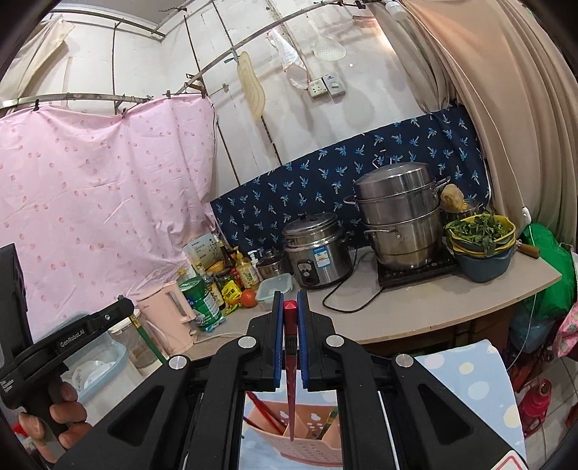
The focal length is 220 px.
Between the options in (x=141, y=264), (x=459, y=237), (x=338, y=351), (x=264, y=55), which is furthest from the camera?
(x=264, y=55)

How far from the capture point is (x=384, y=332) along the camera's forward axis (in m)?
0.51

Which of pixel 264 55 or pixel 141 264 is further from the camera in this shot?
pixel 264 55

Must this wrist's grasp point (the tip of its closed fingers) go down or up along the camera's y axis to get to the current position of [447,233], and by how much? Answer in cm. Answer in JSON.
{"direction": "up", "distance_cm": 7.0}

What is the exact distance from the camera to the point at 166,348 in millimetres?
641

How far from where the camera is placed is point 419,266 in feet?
2.09

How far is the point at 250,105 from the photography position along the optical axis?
901 millimetres

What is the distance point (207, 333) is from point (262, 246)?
0.61m

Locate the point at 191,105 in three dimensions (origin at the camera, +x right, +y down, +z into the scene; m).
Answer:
(-0.561, -0.777, 1.005)

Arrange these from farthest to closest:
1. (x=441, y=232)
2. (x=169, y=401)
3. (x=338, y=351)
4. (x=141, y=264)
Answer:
(x=141, y=264) > (x=441, y=232) > (x=338, y=351) > (x=169, y=401)

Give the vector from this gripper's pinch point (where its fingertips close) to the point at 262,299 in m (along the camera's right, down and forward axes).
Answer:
(-0.108, 0.178, 0.701)

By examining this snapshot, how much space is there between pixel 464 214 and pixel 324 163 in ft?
2.10

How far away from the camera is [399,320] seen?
0.53 m

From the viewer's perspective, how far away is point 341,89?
899 millimetres

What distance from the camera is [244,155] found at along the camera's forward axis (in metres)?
1.20

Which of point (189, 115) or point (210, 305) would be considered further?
point (189, 115)

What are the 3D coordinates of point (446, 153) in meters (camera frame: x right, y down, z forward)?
(0.680, -0.388, 0.745)

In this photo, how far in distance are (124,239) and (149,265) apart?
162 mm

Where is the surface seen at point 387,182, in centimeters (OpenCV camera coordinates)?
(27.7, -17.2, 58.4)

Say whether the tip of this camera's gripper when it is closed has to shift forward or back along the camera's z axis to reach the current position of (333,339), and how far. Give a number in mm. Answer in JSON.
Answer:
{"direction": "back", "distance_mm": 51}

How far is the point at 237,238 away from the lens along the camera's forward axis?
1280 mm

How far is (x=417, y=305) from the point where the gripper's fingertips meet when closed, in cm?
56.9

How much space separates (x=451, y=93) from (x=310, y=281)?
1.08m

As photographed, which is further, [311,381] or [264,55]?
[264,55]

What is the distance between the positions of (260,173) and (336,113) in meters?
0.53

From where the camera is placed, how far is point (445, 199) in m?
0.65

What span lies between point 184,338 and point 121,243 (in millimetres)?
438
